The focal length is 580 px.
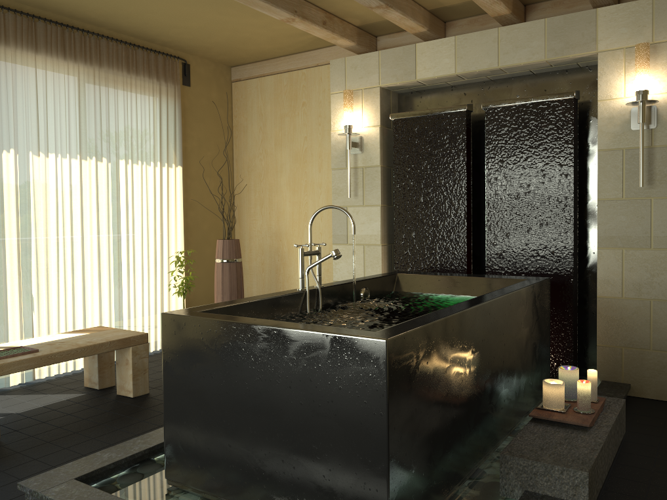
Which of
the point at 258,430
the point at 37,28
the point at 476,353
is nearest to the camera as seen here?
the point at 258,430

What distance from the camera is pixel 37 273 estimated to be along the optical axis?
13.5 feet

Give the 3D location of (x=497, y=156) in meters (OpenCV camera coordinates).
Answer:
(1.14, -0.65, 4.03)

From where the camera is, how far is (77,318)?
14.4 feet

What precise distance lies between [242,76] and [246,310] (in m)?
3.58

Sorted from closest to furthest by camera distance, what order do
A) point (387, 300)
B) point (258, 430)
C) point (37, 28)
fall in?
point (258, 430) < point (387, 300) < point (37, 28)

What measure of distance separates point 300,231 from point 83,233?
1872 mm

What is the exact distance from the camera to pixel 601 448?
2.35 metres

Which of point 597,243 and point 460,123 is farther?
point 460,123

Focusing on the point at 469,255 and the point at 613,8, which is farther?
the point at 469,255

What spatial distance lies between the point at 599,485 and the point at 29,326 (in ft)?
12.0

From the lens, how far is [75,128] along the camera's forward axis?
171 inches

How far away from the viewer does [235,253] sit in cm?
472

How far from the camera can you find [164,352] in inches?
95.7

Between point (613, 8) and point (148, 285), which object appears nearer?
point (613, 8)

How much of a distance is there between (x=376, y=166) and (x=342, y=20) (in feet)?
3.74

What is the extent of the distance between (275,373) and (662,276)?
8.57 feet

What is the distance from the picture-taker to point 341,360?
6.37 feet

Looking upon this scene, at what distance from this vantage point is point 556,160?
3819 millimetres

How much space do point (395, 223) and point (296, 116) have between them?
1.56 m

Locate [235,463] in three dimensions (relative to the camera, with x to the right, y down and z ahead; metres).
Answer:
(-0.37, 0.82, 2.23)

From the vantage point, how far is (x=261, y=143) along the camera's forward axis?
18.4 feet

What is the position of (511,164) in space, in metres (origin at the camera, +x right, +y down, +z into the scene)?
(1.22, -0.58, 3.98)
